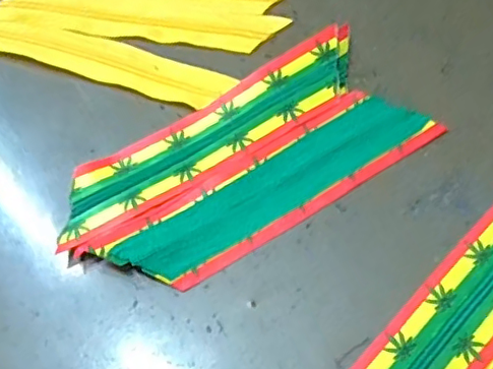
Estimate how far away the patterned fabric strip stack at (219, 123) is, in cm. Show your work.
Edges: (61, 231), (346, 70)
Physical size ≈ 18.2 cm
Size in the image = sqrt((346 - 61)^2 + (231 - 70)^2) = 327 px
Focal length ≈ 590 px
Distance from the camera = focal length * physical size / size in the image = 590 * 18.2 / 327 = 32.8 cm
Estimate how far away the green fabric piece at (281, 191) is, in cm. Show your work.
Edges: (72, 256), (445, 127)
Physical size ≈ 21.0 cm
Size in the image = sqrt((445 - 72)^2 + (256 - 127)^2) = 395 px
Distance from the camera = focal length * physical size / size in the image = 590 * 21.0 / 395 = 31.4 cm
